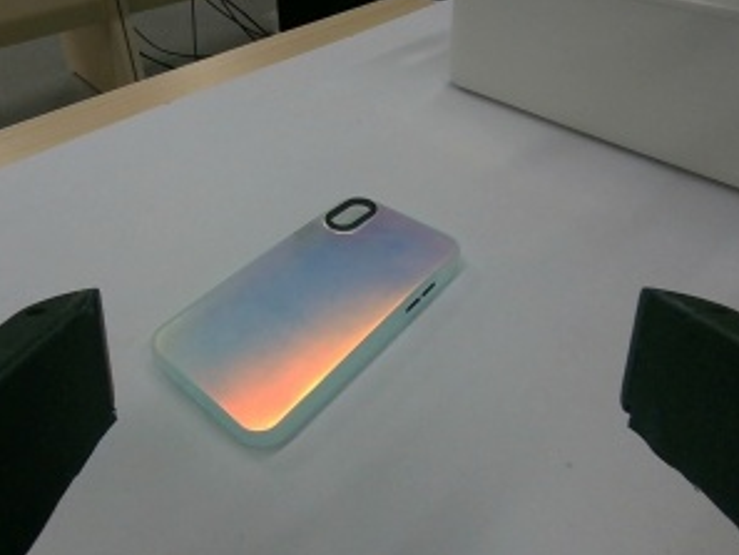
The depth at pixel (630, 282) is 28 cm.
A straight line from pixel (68, 257) to pixel (471, 58) would be 31 cm long.
In this image, the depth of pixel (8, 389) is roughly 6 cm.
Of pixel (566, 304) and pixel (503, 98), the camera is farther from pixel (503, 98).
Between pixel (68, 257) and pixel (471, 58), the one lying at greater depth is pixel (471, 58).
